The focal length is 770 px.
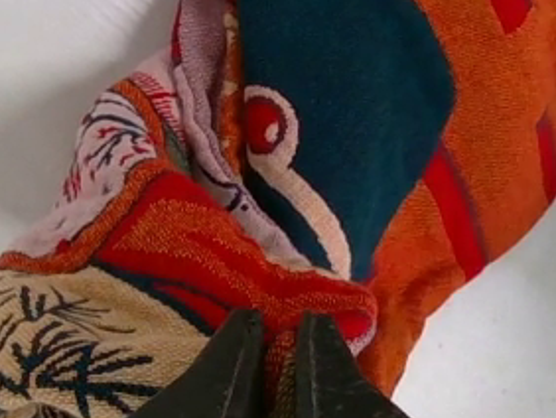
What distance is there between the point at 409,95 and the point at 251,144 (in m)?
0.062

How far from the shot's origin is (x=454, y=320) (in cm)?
37.5

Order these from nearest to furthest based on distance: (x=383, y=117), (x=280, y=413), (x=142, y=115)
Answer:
(x=280, y=413)
(x=142, y=115)
(x=383, y=117)

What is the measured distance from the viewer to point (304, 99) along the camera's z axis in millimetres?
260

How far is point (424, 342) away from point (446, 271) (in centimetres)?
4.8

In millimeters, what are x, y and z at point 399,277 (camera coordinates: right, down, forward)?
(52, 30, 331)

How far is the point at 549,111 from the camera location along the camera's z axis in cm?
31.8

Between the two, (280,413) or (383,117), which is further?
(383,117)

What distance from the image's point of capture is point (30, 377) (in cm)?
14.9

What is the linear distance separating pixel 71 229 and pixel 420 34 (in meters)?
0.151

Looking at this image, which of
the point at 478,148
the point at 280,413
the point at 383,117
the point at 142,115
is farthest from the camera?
the point at 478,148

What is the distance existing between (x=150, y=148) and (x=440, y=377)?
0.220 metres

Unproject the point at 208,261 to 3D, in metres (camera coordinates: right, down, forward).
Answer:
(-0.014, 0.011, 0.159)

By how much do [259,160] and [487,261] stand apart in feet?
0.464

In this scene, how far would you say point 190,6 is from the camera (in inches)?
10.52

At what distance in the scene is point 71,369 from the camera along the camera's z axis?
0.484 ft

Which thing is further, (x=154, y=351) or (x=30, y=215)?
(x=30, y=215)

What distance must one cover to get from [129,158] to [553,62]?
0.184m

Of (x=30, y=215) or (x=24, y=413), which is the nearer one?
(x=24, y=413)

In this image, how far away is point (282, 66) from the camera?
257 millimetres

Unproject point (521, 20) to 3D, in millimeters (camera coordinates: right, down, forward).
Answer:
(90, -69, 282)

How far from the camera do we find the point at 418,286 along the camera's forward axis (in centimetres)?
33.8

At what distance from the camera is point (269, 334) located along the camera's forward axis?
0.146 m
